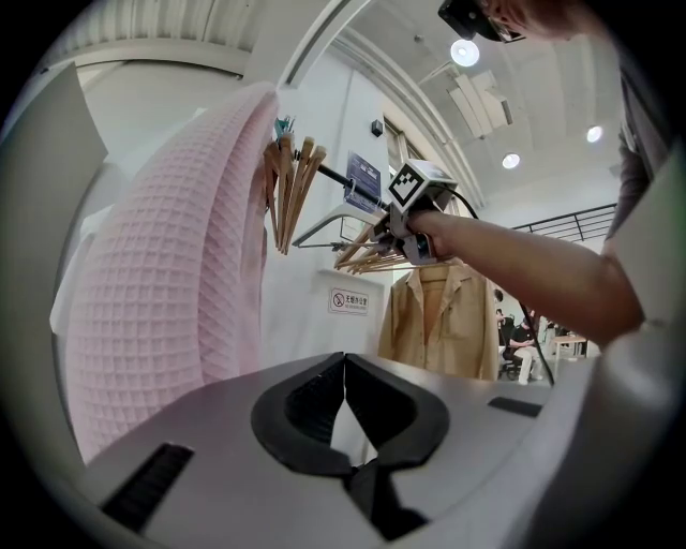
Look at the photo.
Is the spot at pixel (304, 192) farther from the camera than the spot at pixel (390, 146)? no
What's the distance from my viewpoint to the spot at pixel (400, 182)? around 9.0 inches
Checking: how far is the spot at pixel (390, 146) from the spot at pixel (468, 335)? around 137.2 inches
Depth to the spot at pixel (243, 311), please. around 6.7 inches
